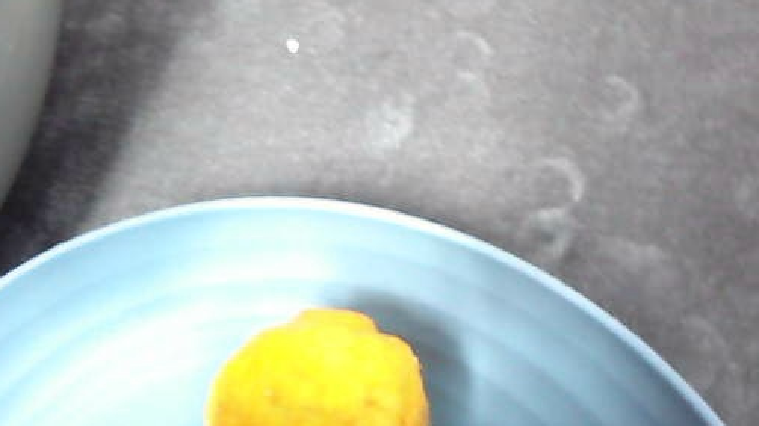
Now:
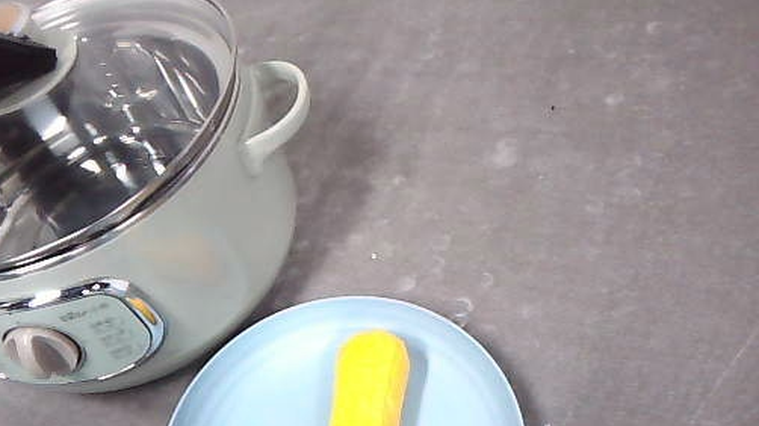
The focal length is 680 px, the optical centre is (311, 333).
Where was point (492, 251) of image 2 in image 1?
[621, 6]
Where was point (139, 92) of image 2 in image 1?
out of view
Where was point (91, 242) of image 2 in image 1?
out of view
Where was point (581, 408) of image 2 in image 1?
out of view
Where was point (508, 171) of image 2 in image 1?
out of view
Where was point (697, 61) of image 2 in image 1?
out of view
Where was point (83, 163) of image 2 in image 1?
out of view
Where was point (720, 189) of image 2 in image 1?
out of view
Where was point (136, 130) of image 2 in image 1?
out of view
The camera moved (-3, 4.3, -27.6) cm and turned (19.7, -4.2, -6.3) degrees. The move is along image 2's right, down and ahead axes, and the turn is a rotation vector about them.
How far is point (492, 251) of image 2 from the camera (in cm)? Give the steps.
In image 1: (621, 6)
Lens distortion: small
Corrected for the turn = (621, 6) rotated by (-19.7, 4.2, 6.3) degrees = (673, 290)
Disparity in x = 673 - 492 = 181 px
Pixels from centre = 673 - 311 = 362 px
Depth = (focal length * move right - pixels from centre * move ahead) / disparity = (680 * (-3) - 362 * (-27.6)) / 181 = (-2040 - (-9991.2)) / 181 = 7951.2 / 181 = 43.9 cm
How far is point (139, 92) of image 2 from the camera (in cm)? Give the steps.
In image 1: out of view, so can't triangulate
Estimated depth: about 48.3 cm
